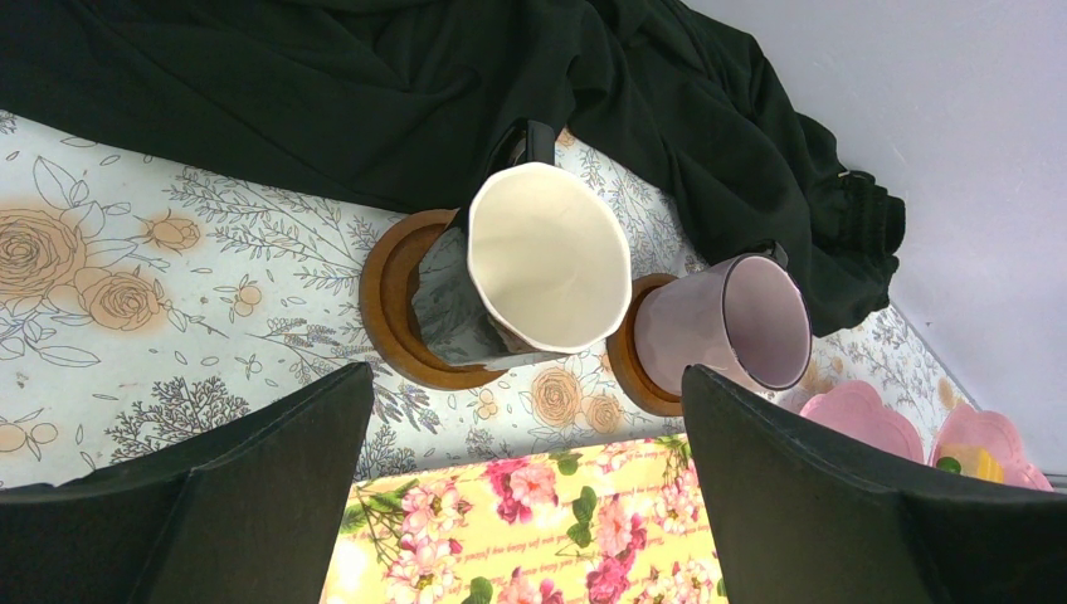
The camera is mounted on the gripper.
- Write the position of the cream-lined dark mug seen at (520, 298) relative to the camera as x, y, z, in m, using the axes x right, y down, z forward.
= (-0.009, -0.005, 0.313)
